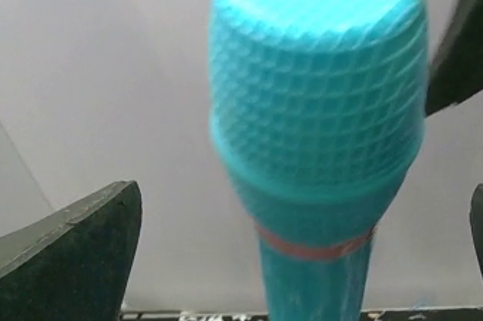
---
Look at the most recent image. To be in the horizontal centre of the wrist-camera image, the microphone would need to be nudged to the left.
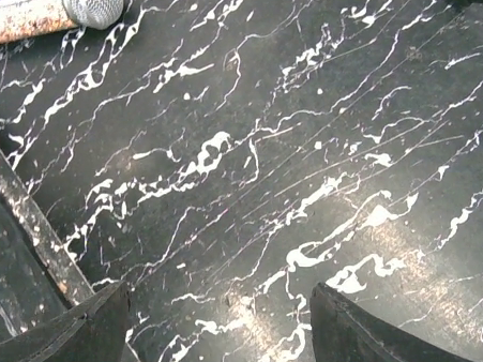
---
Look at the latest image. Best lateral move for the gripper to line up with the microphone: left.
